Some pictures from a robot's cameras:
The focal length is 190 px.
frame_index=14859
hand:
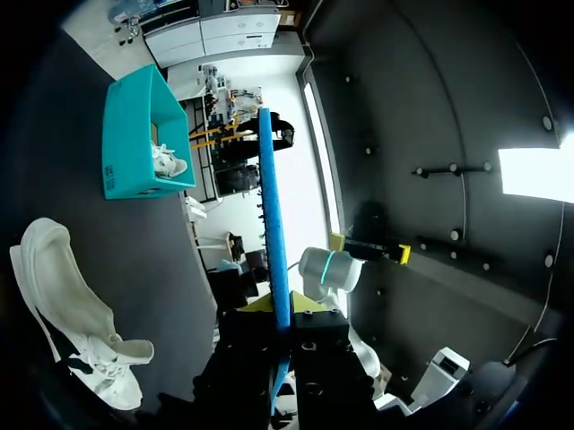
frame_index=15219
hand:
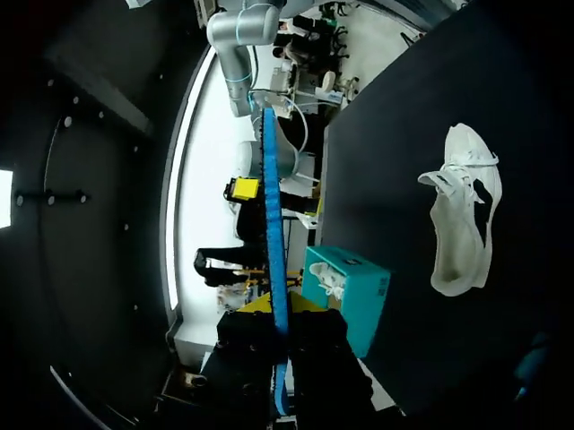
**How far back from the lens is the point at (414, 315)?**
~31cm.

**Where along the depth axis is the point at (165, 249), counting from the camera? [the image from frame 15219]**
~259cm.

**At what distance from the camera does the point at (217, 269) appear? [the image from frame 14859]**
~226cm.

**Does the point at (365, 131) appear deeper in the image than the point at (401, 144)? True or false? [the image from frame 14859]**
True.

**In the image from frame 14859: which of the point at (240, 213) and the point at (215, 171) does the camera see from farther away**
The point at (240, 213).

